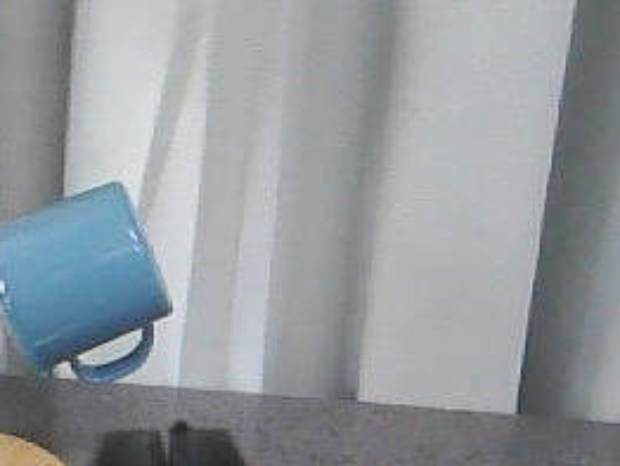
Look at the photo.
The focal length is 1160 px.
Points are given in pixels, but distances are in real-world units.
The vector from the spot at [337, 389] to the spot at [162, 46] has a length of 25 cm.
The camera's distance to the spot at [270, 441] comes out to 65 cm.
The Euclidean distance from the spot at [105, 280] to the spot at [261, 306] measures 21 cm.
The estimated depth of the spot at [105, 280] from the camera is 49 cm.
Measured from the camera, the spot at [337, 389] is 73 cm away.
Taking depth into account, the spot at [270, 441] and the spot at [483, 462] are 12 cm apart.
The distance from the camera to the spot at [261, 306] is 69 cm.
In camera coordinates, the spot at [483, 462] has a depth of 67 cm.
